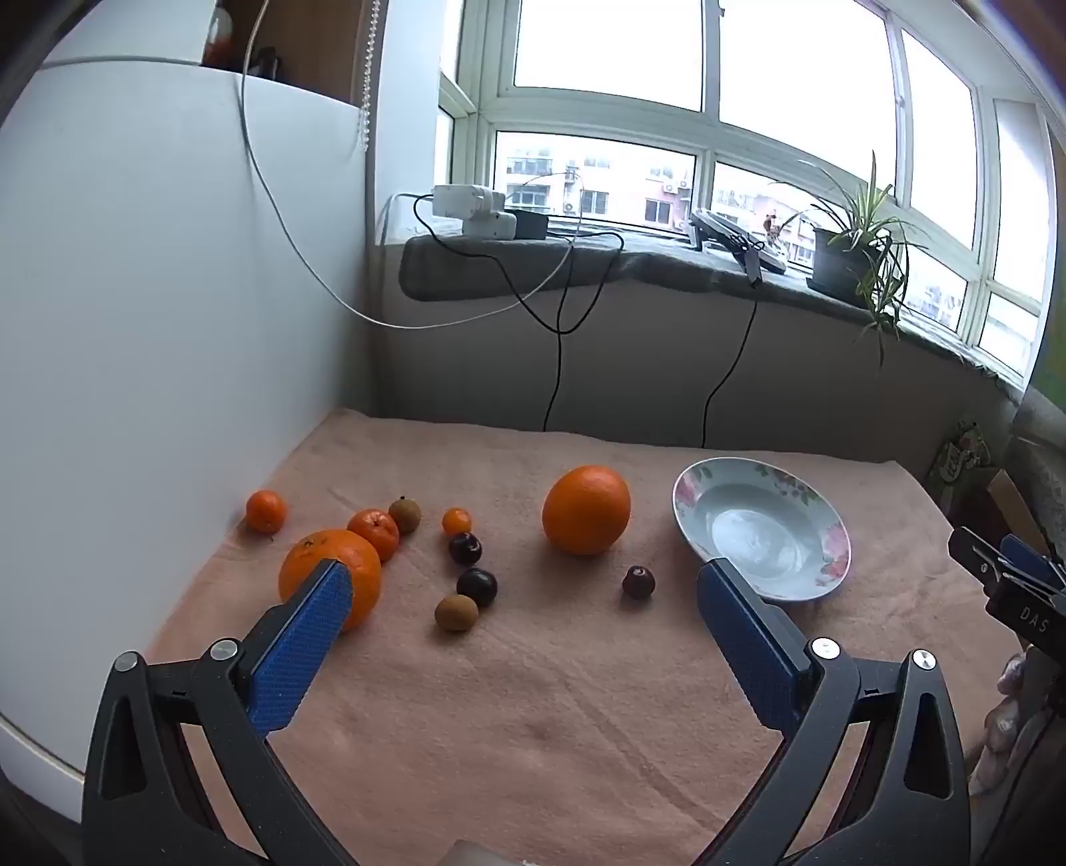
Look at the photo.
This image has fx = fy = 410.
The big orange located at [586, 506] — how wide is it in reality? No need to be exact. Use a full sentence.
Width-wise, the big orange located at [586, 506] comes in at 64 millimeters.
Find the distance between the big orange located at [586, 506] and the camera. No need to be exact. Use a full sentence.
The z-distance from the camera to the big orange located at [586, 506] is 284 millimeters.
